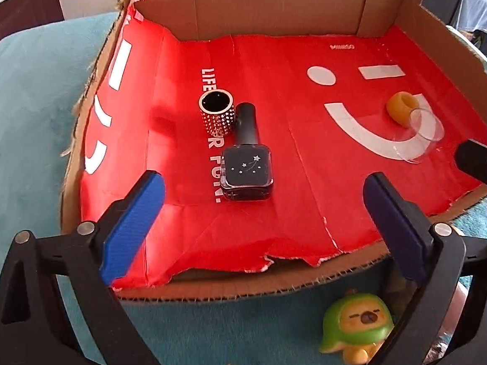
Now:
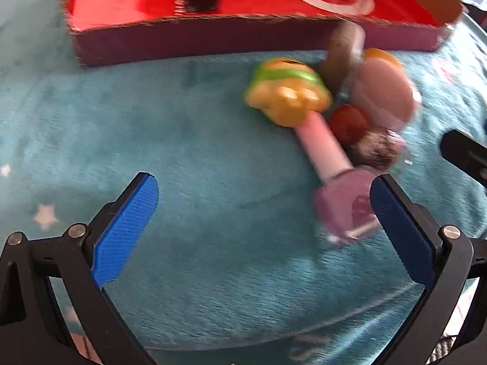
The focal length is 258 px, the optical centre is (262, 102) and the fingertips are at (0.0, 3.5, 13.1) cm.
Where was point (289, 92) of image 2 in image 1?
[363, 355]
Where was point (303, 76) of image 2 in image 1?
[378, 335]
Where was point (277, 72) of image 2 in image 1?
[352, 336]
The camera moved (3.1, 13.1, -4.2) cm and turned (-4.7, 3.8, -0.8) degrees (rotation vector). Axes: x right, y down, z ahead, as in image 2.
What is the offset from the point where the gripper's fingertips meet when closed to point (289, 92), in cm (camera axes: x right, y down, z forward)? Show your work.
Same point in image 1: (363, 355)
Lens distortion: too large to triangulate
Depth by eye ≈ 13.3 cm
Right of the camera = (x - centre x) × depth / focal length = (289 - 262) × 13.3 / 258 = 1.4 cm
Down from the camera = (y - centre y) × depth / focal length = (92 - 102) × 13.3 / 258 = -0.5 cm
Offset = (right, down, depth) - fingertips = (1.4, -0.5, 13.3) - (0.0, 3.5, 13.1) = (1.4, -4.0, 0.2) cm
Is that point where the fingertips would close? no
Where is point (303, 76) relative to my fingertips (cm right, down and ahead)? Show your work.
Same point in image 1: (378, 335)
Lens distortion: too large to triangulate
Depth by eye ≈ 13.7 cm
Right of the camera = (x - centre x) × depth / focal length = (303 - 262) × 13.7 / 258 = 2.2 cm
Down from the camera = (y - centre y) × depth / focal length = (76 - 102) × 13.7 / 258 = -1.4 cm
Offset = (right, down, depth) - fingertips = (2.2, -1.4, 13.7) - (0.0, 3.5, 13.1) = (2.2, -4.9, 0.6) cm
Is that point where the fingertips would close? no
